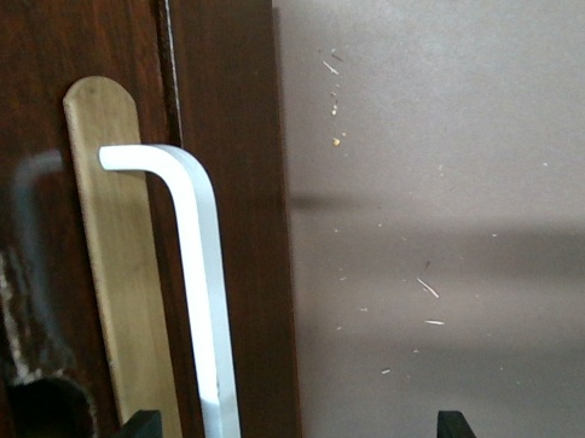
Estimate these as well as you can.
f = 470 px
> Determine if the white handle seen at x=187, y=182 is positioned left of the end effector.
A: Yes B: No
A
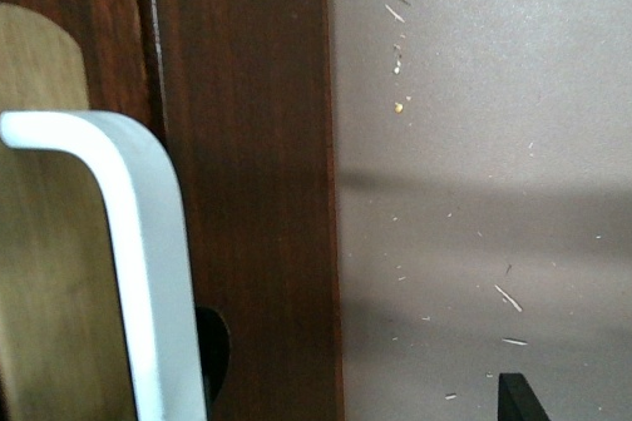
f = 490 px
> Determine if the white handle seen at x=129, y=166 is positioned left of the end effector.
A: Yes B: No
A
